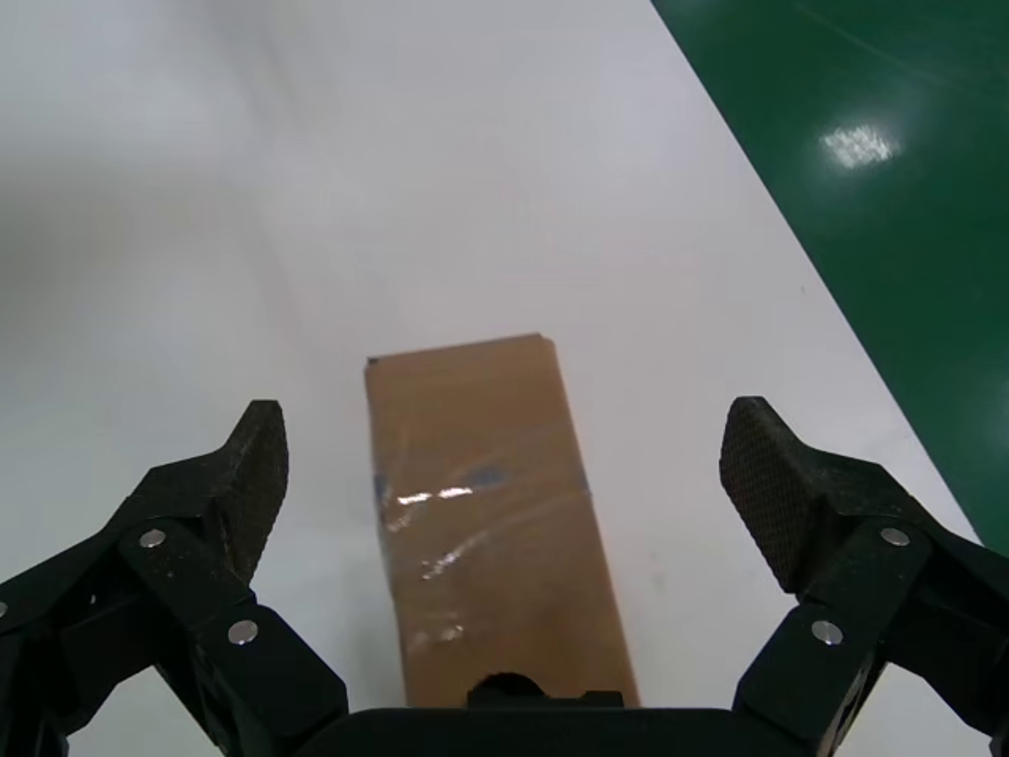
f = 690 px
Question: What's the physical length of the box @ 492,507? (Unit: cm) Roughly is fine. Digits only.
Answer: 8

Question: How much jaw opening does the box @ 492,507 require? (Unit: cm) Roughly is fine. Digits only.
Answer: 5

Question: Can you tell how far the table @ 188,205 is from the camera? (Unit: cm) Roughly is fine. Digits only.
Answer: 50

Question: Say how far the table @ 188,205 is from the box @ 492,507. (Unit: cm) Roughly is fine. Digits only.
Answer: 43

